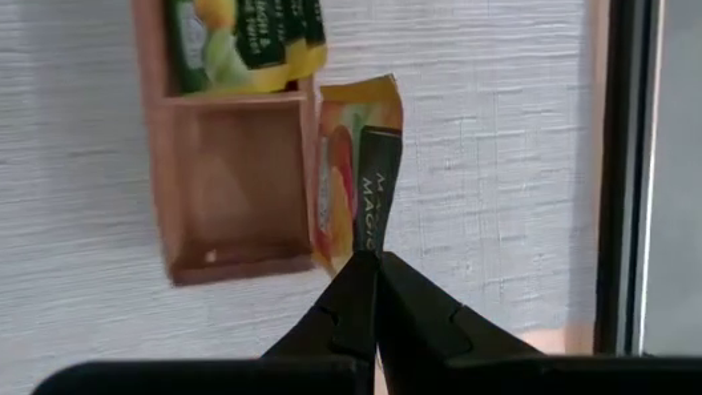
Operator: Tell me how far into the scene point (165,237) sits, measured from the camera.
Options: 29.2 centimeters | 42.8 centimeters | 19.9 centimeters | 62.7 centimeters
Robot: 19.9 centimeters
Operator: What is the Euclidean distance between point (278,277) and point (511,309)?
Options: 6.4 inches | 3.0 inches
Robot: 6.4 inches
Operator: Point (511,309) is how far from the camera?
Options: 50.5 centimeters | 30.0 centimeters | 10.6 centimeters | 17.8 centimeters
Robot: 30.0 centimeters
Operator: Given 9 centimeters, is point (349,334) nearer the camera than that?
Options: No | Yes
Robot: Yes
